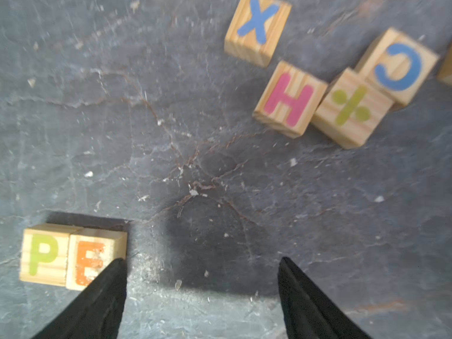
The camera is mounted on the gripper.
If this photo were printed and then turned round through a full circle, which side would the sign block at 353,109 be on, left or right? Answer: right
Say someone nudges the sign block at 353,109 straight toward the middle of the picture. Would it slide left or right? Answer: left
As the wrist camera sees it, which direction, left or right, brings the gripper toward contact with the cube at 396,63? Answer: right
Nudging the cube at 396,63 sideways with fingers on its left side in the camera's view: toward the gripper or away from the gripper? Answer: away from the gripper
